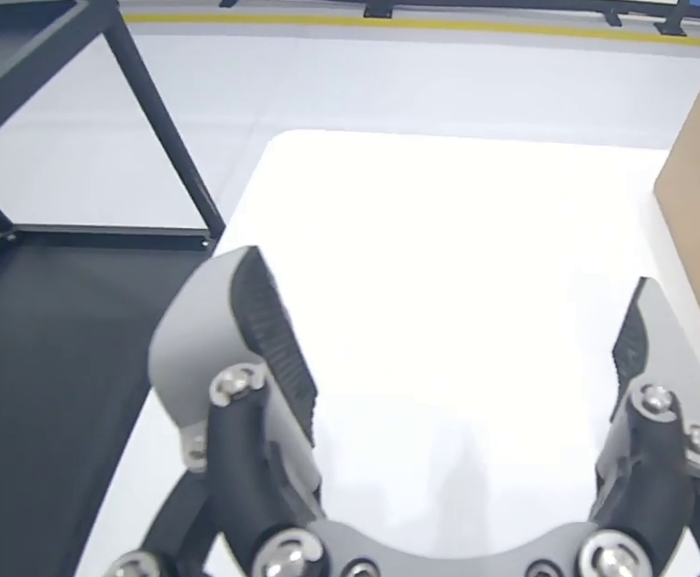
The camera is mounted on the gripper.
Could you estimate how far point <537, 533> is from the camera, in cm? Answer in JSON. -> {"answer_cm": 23.3}
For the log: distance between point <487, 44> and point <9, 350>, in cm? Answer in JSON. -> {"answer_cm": 202.7}
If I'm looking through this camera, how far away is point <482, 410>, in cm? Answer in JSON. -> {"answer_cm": 28.0}
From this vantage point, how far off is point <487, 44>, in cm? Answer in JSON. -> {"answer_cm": 189.6}
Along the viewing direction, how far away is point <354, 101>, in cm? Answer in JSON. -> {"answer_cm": 170.4}
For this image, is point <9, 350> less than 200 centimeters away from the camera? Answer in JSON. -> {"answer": true}
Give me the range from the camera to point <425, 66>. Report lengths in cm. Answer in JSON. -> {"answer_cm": 181.7}
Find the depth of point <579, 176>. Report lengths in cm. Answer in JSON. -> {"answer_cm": 39.3}
